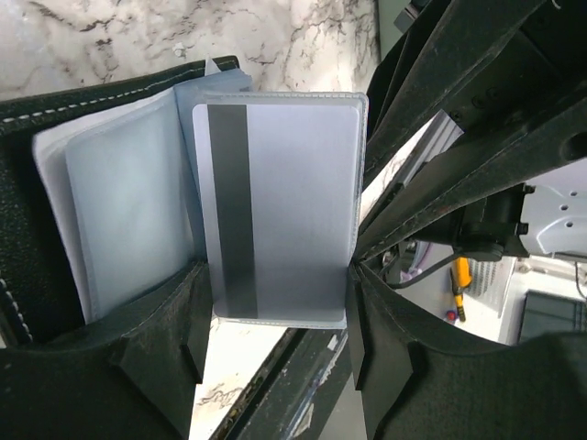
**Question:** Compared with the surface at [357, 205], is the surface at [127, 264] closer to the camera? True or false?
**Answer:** true

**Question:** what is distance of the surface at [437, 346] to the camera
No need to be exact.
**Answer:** 6 centimeters

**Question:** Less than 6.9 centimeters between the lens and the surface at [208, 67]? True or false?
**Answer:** false

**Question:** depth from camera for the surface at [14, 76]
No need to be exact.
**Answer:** 13 centimeters

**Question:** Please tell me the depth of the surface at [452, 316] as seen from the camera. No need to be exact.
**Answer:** 84 centimeters

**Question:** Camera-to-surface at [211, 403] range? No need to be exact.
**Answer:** 23 centimeters

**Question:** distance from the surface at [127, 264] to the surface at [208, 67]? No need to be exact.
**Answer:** 8 centimeters

